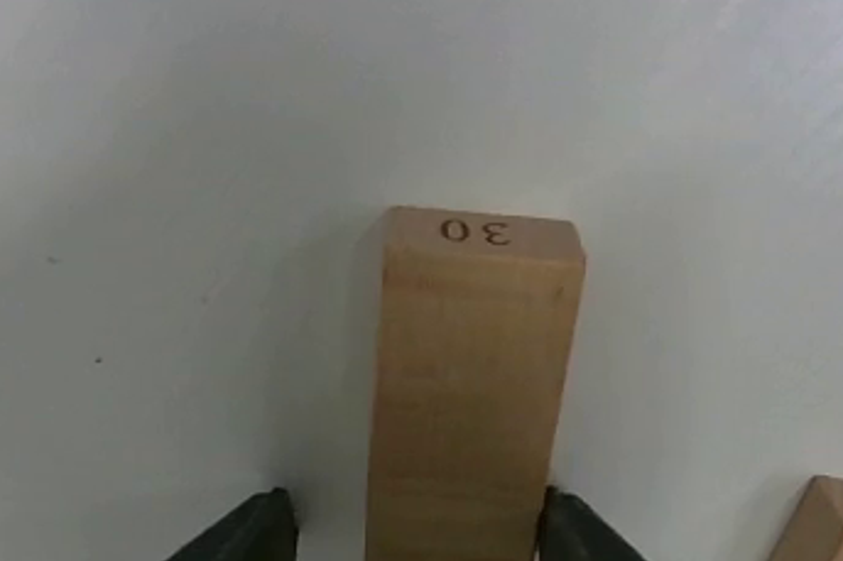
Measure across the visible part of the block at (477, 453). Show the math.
Physical size ≈ 2.4 cm
Edge pixels: (370, 446), (551, 458)
Size in the image = √((551 - 370)² + (458 - 446)²) = 181 px
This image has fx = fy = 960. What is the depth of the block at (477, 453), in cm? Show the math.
Distance = focal length · physical size / size in the image = 960 · 2.4 / 181 = 12.7 cm
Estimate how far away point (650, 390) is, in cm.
14.0
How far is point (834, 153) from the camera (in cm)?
12.2
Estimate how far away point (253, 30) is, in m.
0.114
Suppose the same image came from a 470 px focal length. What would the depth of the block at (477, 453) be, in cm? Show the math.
Distance = focal length · physical size / size in the image = 470 · 2.4 / 181 = 6.2 cm
